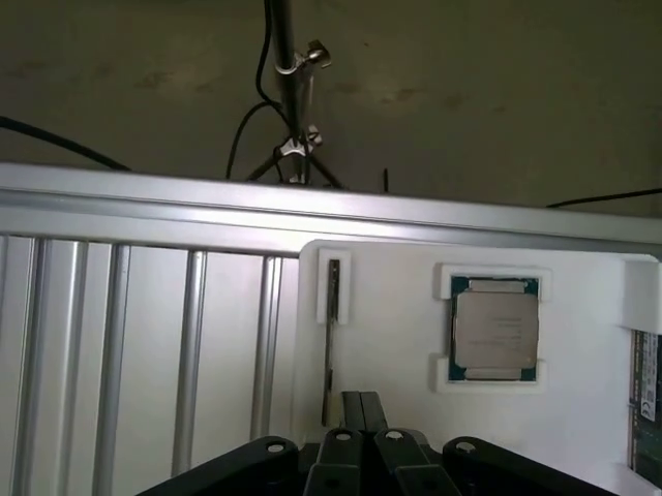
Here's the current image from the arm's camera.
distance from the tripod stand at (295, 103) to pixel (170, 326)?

Roughly 351 millimetres

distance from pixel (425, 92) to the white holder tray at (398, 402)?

Roughly 1054 millimetres

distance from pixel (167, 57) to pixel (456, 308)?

Roughly 1131 millimetres

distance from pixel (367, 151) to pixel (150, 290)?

Roughly 932 millimetres

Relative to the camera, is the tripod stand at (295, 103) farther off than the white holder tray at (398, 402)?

Yes

